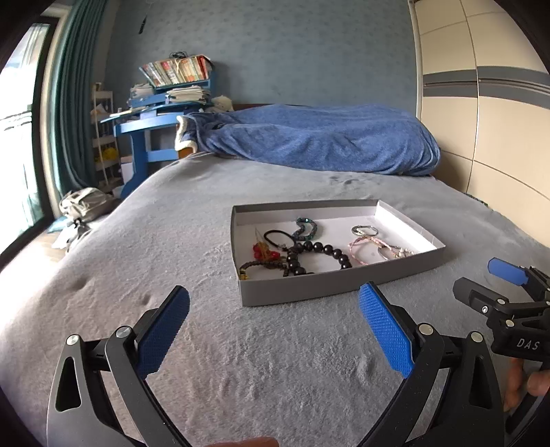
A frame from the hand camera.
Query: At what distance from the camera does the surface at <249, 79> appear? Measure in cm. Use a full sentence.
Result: Along the camera's viewing axis, the surface at <249, 79> is 142.3 cm out.
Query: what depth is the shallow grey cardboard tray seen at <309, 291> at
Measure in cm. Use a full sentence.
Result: From where the picture was taken, the shallow grey cardboard tray seen at <309, 291> is about 20.2 cm away.
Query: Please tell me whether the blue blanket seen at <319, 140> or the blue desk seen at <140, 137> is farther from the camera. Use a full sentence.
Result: Seen from the camera, of the blue blanket seen at <319, 140> and the blue desk seen at <140, 137> the further one is the blue desk.
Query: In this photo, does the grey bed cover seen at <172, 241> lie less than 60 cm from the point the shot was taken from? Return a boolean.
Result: True
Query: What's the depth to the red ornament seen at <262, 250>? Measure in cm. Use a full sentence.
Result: The picture puts the red ornament seen at <262, 250> at a depth of 26.9 cm.
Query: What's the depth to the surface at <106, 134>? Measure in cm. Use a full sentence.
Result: Along the camera's viewing axis, the surface at <106, 134> is 138.6 cm out.
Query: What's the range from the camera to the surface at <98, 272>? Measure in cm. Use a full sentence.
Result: The surface at <98, 272> lies at roughly 20.5 cm from the camera.
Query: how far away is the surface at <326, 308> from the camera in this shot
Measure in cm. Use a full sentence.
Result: Along the camera's viewing axis, the surface at <326, 308> is 19.9 cm out.
